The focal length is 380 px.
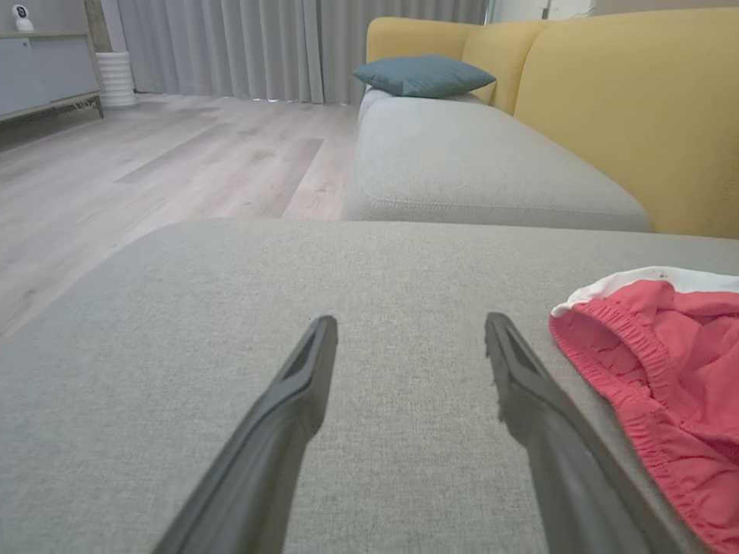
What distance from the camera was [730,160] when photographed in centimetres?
53.0

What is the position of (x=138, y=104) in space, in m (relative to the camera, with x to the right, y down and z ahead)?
(-1.759, -1.320, 3.057)

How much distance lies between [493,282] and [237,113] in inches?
119.95

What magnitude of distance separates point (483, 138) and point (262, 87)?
3.186 meters

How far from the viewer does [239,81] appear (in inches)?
136.76

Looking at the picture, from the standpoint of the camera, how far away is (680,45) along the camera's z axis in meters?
0.647

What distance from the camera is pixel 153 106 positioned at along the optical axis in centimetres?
300.8

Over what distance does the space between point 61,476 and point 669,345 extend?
1.109ft

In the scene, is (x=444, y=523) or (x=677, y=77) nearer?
(x=444, y=523)

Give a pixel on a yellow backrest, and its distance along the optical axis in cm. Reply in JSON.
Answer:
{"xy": [687, 116], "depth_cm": 60.8}

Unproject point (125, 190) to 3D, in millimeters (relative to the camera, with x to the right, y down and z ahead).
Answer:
(-926, -329, 1528)

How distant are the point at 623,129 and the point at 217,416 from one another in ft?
3.110

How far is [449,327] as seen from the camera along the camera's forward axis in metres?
0.273

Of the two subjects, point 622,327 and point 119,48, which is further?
point 119,48

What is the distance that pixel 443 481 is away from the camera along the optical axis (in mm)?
182

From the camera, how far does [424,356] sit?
0.249 metres

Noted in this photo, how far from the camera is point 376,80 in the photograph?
1.677 meters

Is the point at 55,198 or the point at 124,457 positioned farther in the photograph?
the point at 55,198

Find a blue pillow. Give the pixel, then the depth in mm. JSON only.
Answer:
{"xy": [425, 75], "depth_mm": 1556}
